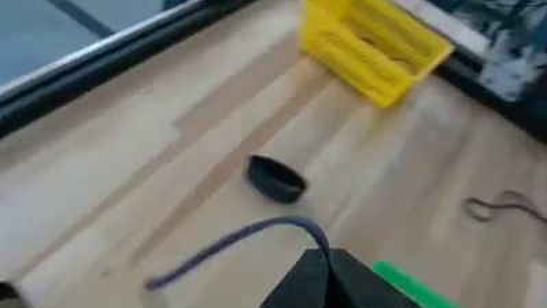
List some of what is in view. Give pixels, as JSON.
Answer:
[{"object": "yellow basket", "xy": [374, 37]}, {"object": "thin dark rubber band", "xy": [252, 230]}]

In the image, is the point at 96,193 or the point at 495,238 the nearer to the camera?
the point at 96,193

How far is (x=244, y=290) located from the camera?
30.3 cm

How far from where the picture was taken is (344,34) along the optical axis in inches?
18.50

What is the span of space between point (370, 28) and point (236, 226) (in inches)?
13.42

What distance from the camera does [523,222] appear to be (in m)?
0.44

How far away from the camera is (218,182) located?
14.17 inches

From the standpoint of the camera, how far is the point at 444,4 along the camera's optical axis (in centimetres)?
250.5

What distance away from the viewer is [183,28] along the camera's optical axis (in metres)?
0.46

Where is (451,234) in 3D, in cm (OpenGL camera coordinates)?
(16.3, -7.4, -39.6)

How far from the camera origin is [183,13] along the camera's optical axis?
47.1 cm

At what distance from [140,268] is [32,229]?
74mm

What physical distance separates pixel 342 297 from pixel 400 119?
43.4cm

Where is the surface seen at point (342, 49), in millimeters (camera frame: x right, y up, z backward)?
(74, 110, -484)

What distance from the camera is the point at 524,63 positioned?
0.62 metres

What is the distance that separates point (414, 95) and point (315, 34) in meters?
0.14

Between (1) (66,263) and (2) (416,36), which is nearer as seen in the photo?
(1) (66,263)

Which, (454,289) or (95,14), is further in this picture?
(95,14)
